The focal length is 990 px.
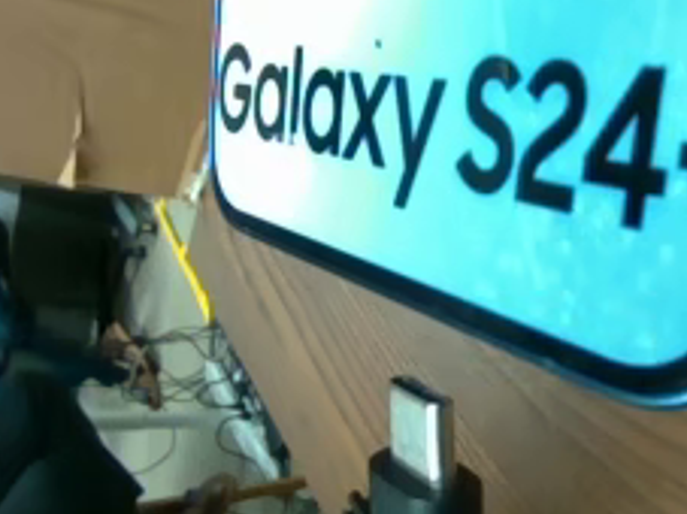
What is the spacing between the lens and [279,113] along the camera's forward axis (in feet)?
0.308

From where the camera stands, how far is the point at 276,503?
85.28 inches

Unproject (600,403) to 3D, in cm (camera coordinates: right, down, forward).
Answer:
(11.2, 6.3, 41.2)

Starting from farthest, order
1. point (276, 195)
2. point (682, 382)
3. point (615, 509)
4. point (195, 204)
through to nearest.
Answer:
point (195, 204)
point (615, 509)
point (276, 195)
point (682, 382)

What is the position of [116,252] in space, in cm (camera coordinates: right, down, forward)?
(-71.2, -0.7, 325.1)

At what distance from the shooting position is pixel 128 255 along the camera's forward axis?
3222 millimetres

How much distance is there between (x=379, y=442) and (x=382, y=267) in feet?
1.650

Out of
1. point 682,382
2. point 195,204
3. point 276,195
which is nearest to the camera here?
point 682,382

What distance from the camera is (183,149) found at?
2.741 feet

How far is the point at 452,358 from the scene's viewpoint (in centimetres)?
51.5

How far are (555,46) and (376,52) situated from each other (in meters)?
0.021

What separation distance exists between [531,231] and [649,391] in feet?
0.045

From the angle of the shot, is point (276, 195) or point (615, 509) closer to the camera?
point (276, 195)

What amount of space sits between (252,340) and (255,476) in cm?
184.1

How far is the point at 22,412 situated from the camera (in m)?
1.765

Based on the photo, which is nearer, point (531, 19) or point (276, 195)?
point (531, 19)

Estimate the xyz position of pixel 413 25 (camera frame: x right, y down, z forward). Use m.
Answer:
(0.005, -0.017, 0.075)

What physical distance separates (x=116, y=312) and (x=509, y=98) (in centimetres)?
329.1

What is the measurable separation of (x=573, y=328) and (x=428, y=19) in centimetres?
2.7

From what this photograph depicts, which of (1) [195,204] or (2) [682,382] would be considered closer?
(2) [682,382]

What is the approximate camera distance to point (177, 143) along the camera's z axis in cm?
83.3

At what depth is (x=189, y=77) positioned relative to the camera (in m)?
0.813

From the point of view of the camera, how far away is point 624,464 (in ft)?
1.294
